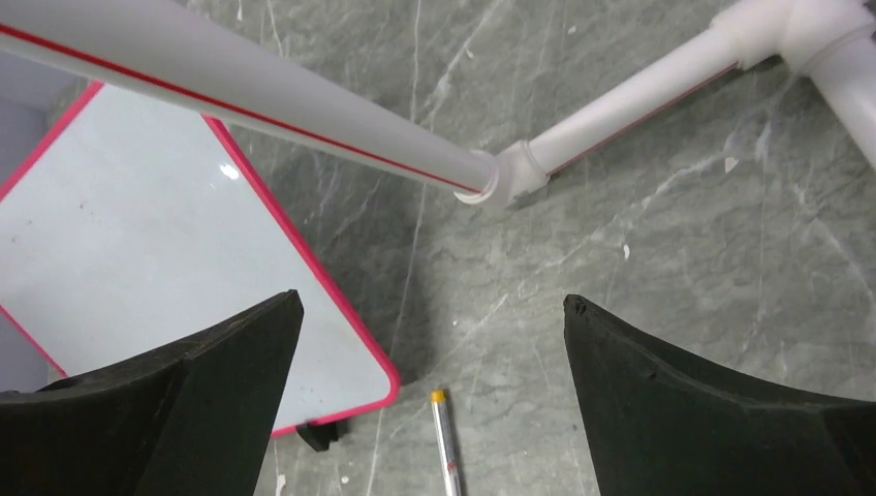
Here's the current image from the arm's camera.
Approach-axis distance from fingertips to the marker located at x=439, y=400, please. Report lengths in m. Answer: Approximately 0.043 meters.
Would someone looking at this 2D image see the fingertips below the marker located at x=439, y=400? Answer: No.
